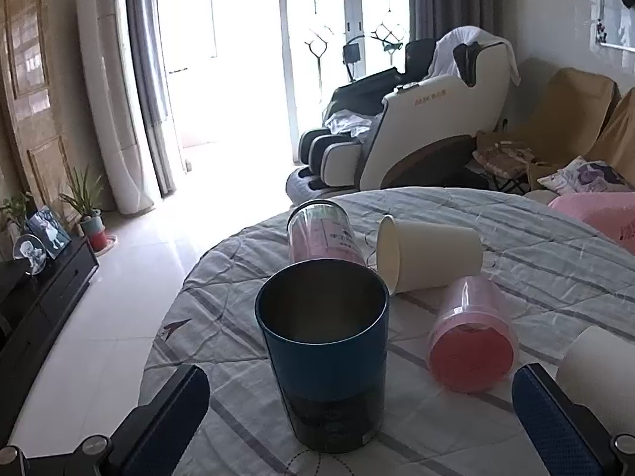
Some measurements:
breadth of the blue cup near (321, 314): 0.056m
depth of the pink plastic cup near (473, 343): 0.225m
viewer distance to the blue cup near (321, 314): 0.205m
